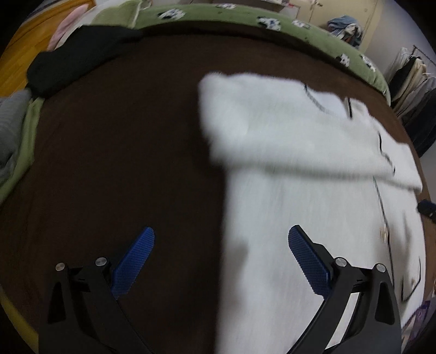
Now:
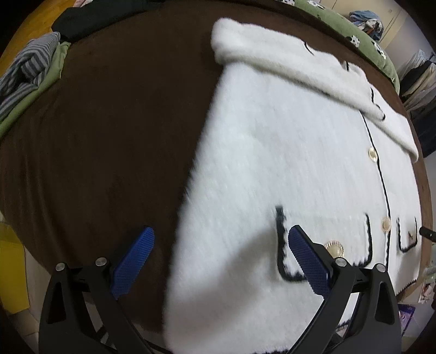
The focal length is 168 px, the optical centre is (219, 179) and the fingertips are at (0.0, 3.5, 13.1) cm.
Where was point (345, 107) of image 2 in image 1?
[359, 183]
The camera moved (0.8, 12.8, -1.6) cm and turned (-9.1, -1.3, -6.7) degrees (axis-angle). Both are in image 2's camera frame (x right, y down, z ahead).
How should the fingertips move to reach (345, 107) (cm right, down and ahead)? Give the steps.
In image 1: (359, 183)
Lens distortion: too large to triangulate
Depth ≈ 19.7 cm
Right of the camera ≈ 20.7 cm
Down from the camera ≈ -11.8 cm
From the fingertips = (right, down, depth) − fingertips = (20.7, -11.8, 19.7) − (0.0, 3.5, 13.1) = (20.7, -15.3, 6.6) cm
Between the fingers? no
